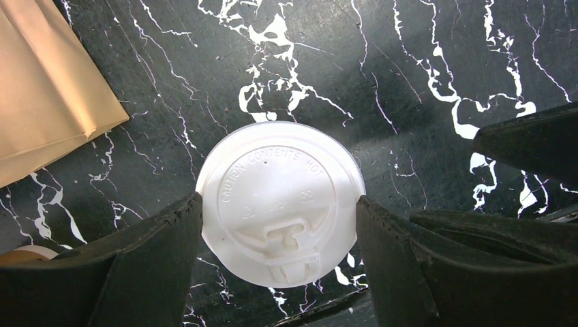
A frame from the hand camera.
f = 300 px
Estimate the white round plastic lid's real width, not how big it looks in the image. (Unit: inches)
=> 3.2
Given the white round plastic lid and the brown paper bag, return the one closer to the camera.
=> white round plastic lid
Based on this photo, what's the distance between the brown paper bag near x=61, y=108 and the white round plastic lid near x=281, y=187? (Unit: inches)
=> 5.4
